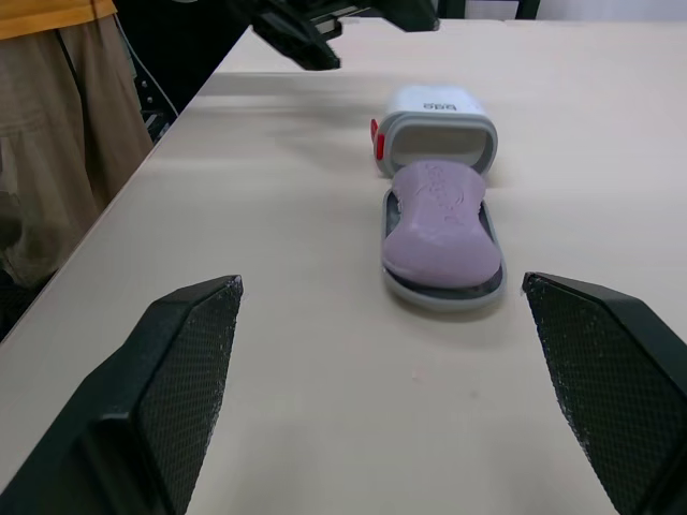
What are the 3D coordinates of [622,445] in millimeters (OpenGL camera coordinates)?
(45, -31, -68)

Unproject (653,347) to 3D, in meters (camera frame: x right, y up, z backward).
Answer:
(0.047, -0.013, -0.063)

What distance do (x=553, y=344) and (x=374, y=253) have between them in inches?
4.74

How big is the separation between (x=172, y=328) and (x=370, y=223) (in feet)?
0.552

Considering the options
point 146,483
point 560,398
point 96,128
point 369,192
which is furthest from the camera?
point 96,128

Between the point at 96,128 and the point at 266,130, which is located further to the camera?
the point at 96,128

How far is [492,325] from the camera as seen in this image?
0.163 metres

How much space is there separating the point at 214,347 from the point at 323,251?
125 mm

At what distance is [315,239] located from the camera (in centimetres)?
21.4

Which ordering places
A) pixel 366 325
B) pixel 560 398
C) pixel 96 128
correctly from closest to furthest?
pixel 560 398, pixel 366 325, pixel 96 128

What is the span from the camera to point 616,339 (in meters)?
0.068

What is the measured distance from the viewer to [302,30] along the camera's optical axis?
11.07 inches

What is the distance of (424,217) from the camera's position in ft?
0.581

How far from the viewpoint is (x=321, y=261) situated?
19.8 centimetres

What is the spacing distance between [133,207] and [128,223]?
1.8cm

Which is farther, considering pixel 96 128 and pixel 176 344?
pixel 96 128

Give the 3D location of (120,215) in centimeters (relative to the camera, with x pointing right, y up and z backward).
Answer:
(-12.8, 2.5, -23.3)

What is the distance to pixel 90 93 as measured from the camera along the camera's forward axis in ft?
2.384

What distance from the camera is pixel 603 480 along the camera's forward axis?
0.239 feet

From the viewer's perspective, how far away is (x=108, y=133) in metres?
0.775

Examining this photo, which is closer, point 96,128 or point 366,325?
point 366,325

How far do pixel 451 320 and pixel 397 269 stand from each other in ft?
0.100

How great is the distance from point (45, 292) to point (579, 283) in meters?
0.205
